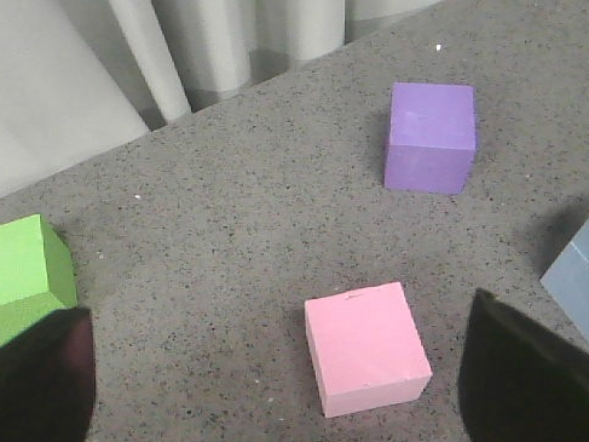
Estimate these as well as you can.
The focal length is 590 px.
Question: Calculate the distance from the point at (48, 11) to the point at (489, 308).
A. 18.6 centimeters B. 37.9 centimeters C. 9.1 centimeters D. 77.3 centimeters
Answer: B

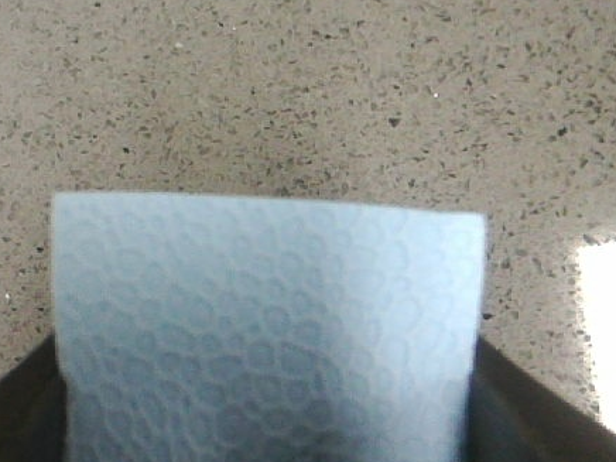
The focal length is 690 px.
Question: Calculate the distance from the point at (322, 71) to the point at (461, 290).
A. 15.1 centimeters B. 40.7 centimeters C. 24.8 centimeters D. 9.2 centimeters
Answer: A

